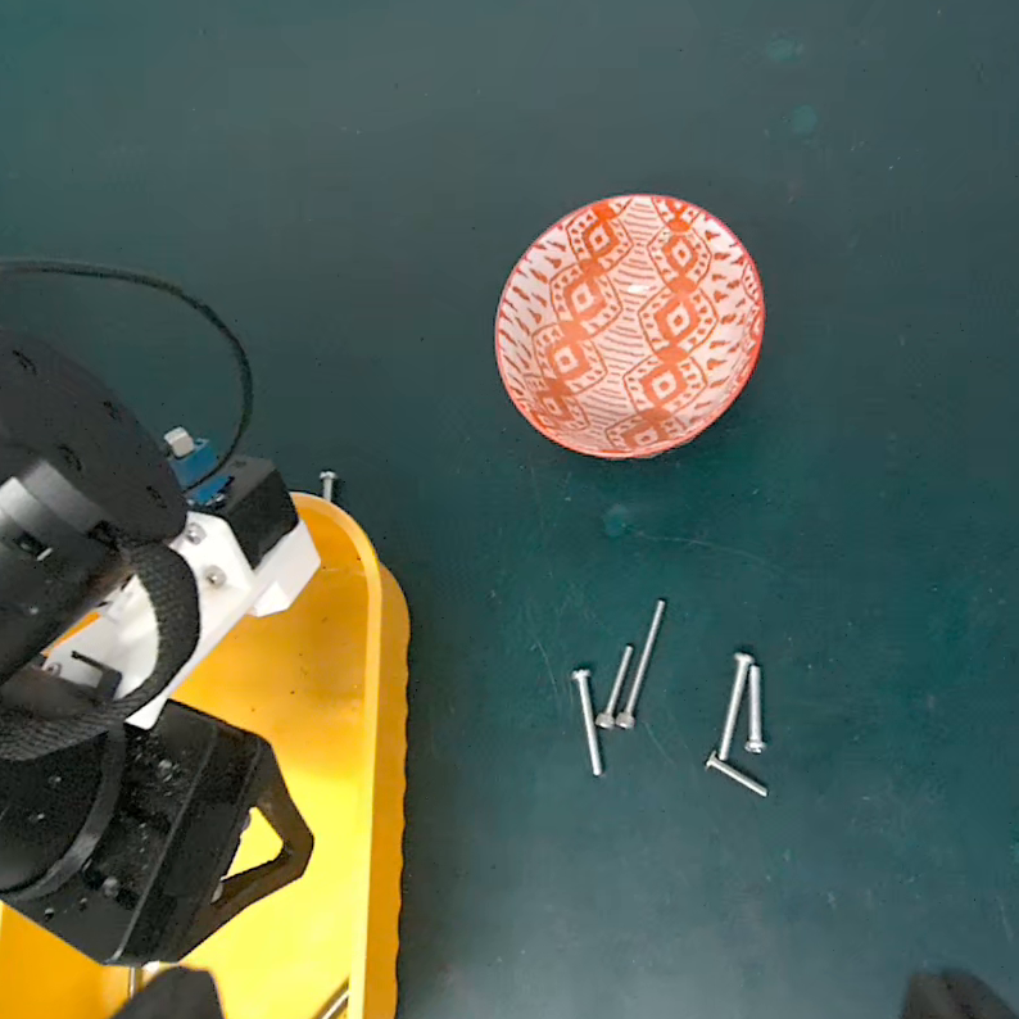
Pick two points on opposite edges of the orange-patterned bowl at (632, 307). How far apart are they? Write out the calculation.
Actual size ≈ 11.8 cm
Edge pixels: (527, 420), (730, 233)
Size in pixels = sqrt((730 - 527)^2 + (420 - 233)^2) = 276 px
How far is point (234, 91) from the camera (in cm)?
54.4
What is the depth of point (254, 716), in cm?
42.1
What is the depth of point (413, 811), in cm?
39.4
